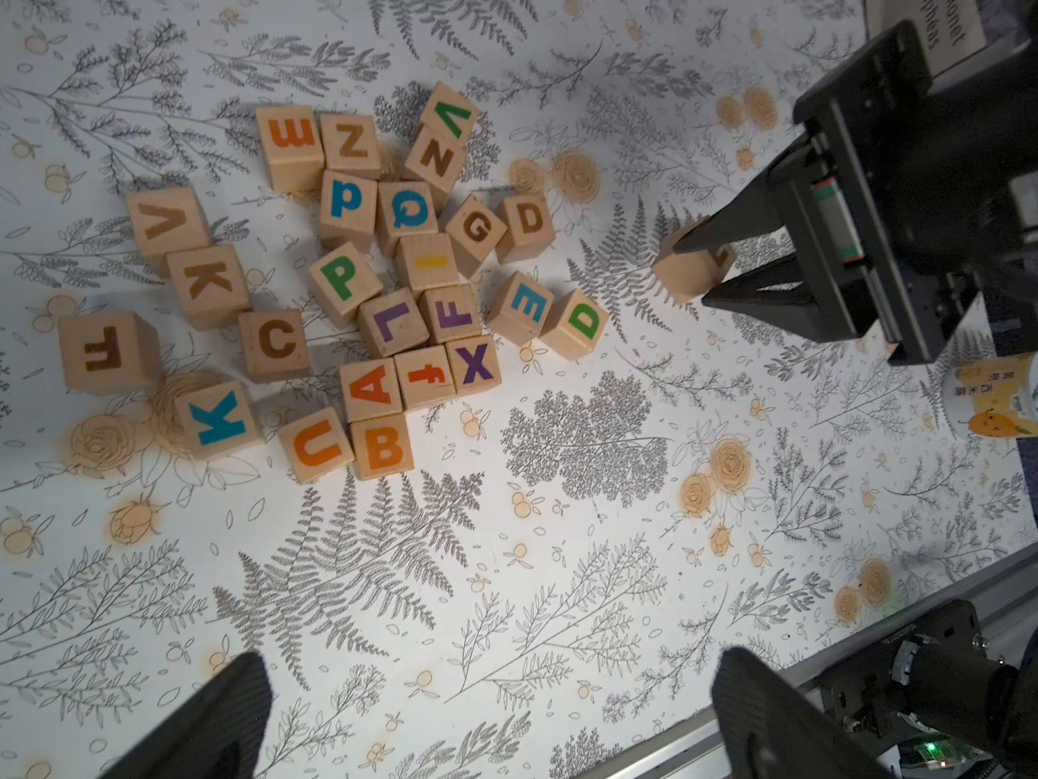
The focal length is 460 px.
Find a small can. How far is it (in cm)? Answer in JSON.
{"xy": [1011, 398], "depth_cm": 41.3}
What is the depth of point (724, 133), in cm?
39.9
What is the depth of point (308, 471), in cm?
23.5
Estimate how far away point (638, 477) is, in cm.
33.4
